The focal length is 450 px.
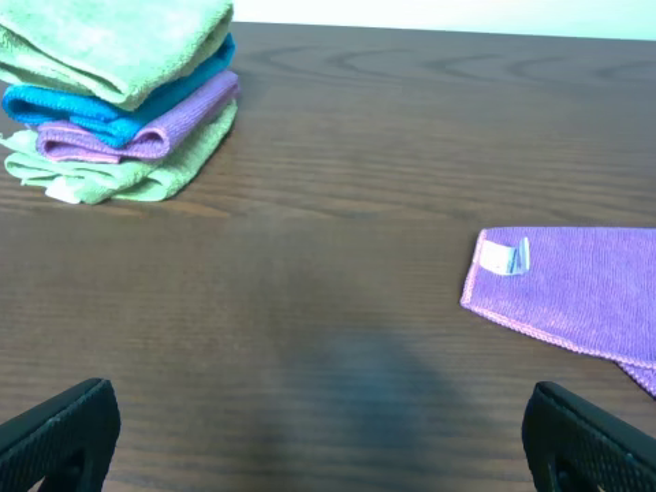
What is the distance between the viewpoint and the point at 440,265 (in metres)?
0.295

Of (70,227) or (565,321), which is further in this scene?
(70,227)

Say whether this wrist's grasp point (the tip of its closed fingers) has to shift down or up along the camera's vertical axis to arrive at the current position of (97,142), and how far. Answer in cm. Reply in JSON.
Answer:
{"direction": "up", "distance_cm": 10.1}

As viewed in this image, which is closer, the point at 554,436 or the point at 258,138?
the point at 554,436

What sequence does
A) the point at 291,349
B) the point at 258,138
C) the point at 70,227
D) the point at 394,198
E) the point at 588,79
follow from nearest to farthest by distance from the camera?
the point at 291,349, the point at 70,227, the point at 394,198, the point at 258,138, the point at 588,79

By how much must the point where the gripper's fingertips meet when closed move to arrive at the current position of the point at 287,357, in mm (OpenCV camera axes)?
(-19, 27, 146)

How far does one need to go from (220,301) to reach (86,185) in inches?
5.15

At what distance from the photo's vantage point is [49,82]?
10.40 inches

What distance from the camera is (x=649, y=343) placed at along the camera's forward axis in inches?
10.30

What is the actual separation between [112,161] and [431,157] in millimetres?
247

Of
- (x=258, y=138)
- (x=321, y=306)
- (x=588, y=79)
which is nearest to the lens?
(x=321, y=306)

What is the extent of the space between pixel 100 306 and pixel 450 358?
20.2 centimetres

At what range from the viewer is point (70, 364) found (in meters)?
0.229

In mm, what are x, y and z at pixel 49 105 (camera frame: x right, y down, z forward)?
(-171, -86, 266)

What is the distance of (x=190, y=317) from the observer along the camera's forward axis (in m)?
0.254

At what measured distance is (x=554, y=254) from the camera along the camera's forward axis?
305 mm

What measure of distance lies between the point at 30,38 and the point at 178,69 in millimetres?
81

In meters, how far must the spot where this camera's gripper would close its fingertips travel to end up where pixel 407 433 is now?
0.142

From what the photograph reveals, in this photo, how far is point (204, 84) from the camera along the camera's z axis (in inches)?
13.44

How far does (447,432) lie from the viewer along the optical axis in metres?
0.220

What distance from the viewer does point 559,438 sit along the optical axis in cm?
8.3

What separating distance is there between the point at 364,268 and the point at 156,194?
0.157 m

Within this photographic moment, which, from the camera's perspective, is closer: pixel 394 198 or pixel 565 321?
pixel 565 321

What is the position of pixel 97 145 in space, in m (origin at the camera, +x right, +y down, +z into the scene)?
(-0.150, -0.066, 0.285)

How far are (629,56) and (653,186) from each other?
0.919 feet

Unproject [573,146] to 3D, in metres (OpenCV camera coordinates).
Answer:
(0.222, -0.090, 0.405)

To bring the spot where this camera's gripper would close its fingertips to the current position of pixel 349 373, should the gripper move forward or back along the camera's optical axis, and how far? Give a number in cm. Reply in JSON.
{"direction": "forward", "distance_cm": 14.2}
